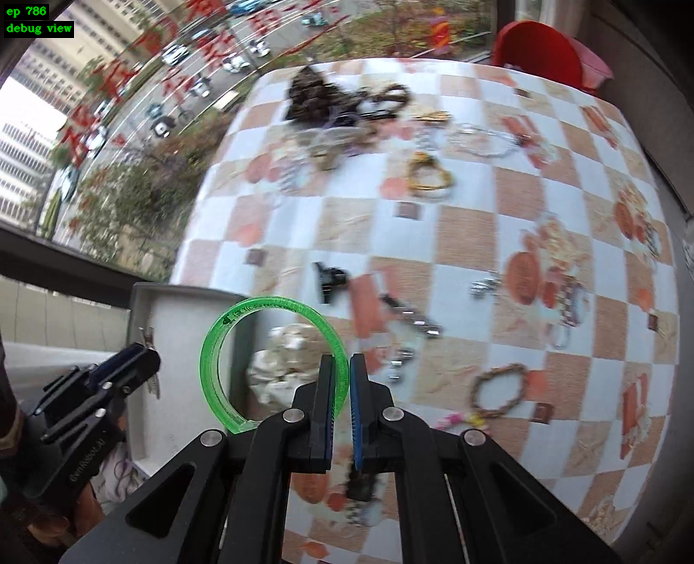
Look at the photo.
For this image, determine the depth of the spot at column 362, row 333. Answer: 9.9 inches
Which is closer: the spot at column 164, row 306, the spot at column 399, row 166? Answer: the spot at column 399, row 166
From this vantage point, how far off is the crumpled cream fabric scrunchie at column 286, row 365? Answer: 9.8 inches
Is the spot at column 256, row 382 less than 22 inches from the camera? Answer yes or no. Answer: yes
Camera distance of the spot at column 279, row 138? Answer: 13.1 inches
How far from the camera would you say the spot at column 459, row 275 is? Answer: 9.3 inches
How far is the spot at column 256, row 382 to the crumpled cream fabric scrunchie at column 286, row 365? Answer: 1.6 inches
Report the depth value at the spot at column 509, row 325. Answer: 8.4 inches
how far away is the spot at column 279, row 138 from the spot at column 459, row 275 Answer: 12.0 inches
